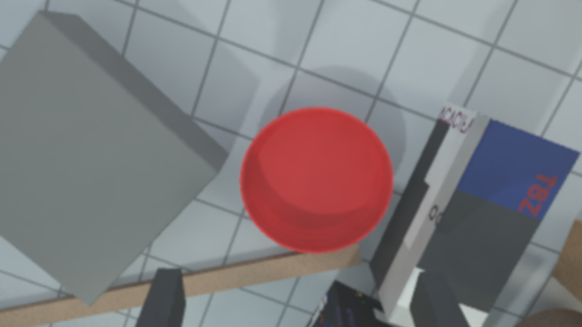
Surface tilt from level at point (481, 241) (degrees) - 0 degrees
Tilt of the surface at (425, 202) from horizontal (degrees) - 90 degrees
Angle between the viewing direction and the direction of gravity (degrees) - 16 degrees
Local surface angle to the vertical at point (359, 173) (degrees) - 90 degrees
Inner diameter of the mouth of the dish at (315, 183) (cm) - 7 cm
